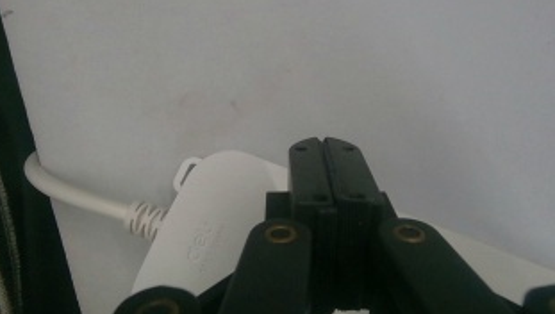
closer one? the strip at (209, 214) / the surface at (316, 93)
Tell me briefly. The strip at (209, 214), I think.
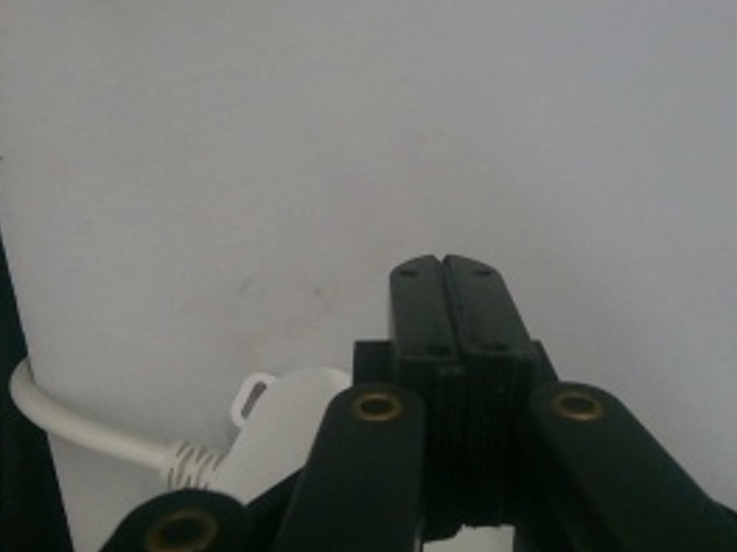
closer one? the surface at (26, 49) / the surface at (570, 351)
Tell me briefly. The surface at (570, 351), I think.
